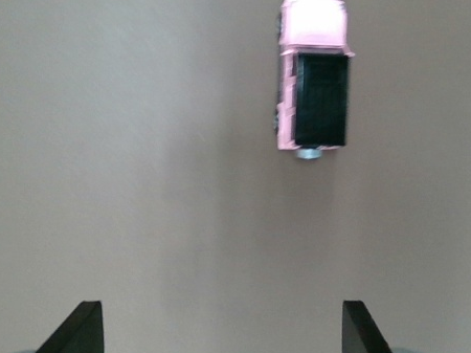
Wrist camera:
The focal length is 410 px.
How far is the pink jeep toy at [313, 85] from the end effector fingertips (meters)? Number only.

0.190

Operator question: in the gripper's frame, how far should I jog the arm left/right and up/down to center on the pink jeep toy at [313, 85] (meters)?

right: 0.058, then up: 0.101

